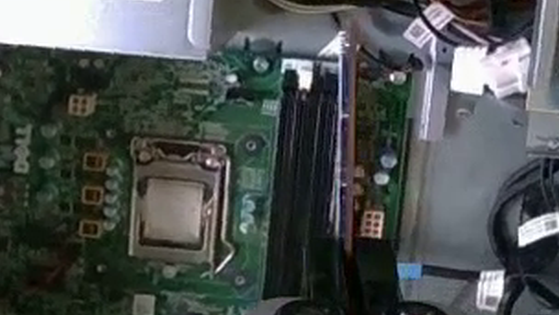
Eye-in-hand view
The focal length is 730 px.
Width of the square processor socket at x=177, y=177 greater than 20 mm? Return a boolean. True
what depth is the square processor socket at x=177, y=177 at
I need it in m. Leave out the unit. 0.384
